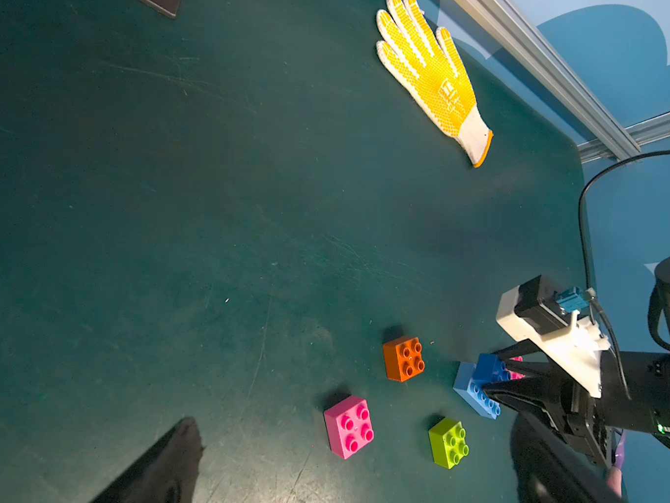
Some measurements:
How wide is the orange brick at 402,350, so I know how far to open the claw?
3.6 cm
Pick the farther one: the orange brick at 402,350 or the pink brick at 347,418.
the orange brick
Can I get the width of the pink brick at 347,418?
3.5 cm
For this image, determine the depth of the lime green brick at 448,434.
33.0 cm
